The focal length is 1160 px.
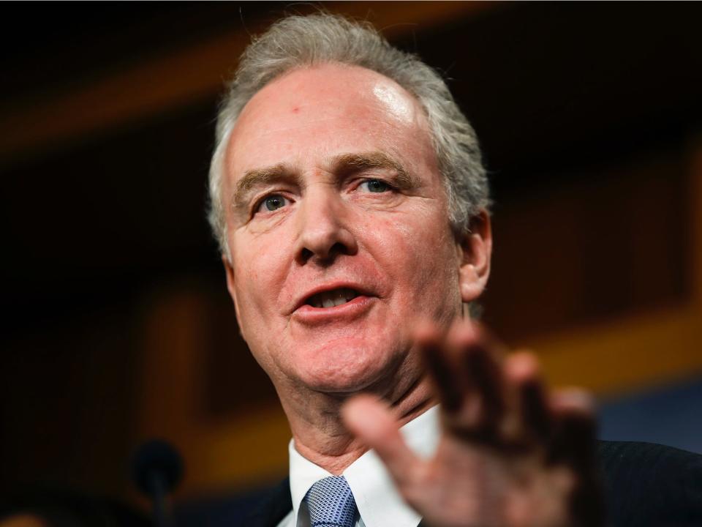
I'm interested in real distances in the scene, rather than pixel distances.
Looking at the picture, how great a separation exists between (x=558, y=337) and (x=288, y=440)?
106 centimetres

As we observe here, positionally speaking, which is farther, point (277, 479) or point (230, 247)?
point (277, 479)

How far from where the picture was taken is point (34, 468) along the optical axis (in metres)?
4.92

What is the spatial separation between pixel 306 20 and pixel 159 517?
1.22 m

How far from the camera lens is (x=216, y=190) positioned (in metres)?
2.56

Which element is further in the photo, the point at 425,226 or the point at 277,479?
the point at 277,479

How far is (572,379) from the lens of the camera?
388 cm

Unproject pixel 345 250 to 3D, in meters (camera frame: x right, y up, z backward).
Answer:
(-0.01, 0.02, -2.06)

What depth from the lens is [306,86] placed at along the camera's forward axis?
2.42 meters

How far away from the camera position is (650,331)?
3.88 metres

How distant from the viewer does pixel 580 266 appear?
4152 millimetres

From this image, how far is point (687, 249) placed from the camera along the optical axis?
397cm

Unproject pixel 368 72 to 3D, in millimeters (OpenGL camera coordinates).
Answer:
(37, 407, -2482)

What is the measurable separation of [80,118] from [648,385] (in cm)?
233

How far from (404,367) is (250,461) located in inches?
94.9

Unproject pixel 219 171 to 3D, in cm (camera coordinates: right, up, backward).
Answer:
(-29, 20, -255)

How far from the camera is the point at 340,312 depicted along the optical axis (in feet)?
6.59

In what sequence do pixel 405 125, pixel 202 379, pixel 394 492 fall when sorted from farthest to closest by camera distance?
pixel 202 379 > pixel 405 125 > pixel 394 492

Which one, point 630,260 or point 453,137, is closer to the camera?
point 453,137

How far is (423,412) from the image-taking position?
211 centimetres

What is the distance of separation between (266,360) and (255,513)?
31 cm

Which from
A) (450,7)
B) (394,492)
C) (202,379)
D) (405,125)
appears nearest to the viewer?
(394,492)

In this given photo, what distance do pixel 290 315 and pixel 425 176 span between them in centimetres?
44
